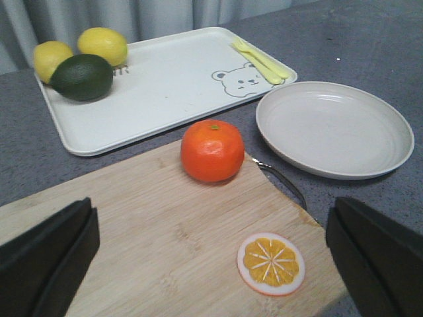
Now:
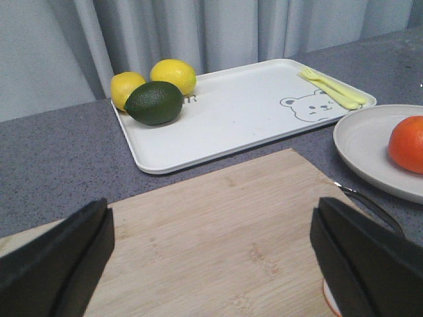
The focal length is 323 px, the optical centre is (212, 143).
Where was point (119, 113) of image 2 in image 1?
[45, 87]
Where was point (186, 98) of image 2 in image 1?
[118, 69]
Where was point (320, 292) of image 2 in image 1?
[235, 263]
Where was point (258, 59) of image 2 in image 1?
[193, 25]
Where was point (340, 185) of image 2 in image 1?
[257, 161]
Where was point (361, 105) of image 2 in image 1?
[284, 79]
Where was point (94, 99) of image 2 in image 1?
[16, 69]
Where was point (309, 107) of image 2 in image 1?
[238, 81]
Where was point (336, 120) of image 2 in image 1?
[260, 96]
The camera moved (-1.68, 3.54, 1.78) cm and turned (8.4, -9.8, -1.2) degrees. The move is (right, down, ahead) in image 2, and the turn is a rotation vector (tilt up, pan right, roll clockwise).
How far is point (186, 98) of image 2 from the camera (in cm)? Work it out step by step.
In image 1: (118, 69)
Lens distortion: small
Without the rotation = (118, 69) rotated by (-8.4, 9.8, 1.2) degrees = (178, 118)
Disparity in y = 118 − 98 = 20 px
Pixels from centre = 118 − 143 = -25 px
Depth = (focal length × move down − pixels from centre × move ahead) ÷ disparity = (323 × 3.54 − (-25) × 1.78) ÷ 20 = (1143.42 − (-44.5)) ÷ 20 = 1187.92 ÷ 20 = 59.4 cm
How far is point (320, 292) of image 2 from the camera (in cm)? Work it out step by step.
In image 1: (235, 263)
Lens distortion: small
Without the rotation = (235, 263) rotated by (-8.4, 9.8, 1.2) degrees = (292, 326)
Disparity in y = 326 − 292 = 34 px
Pixels from centre = 326 − 143 = 183 px
Depth = (focal length × move down − pixels from centre × move ahead) ÷ disparity = (323 × 3.54 − 183 × 1.78) ÷ 34 = (1143.42 − 325.74) ÷ 34 = 817.68 ÷ 34 = 24.0 cm
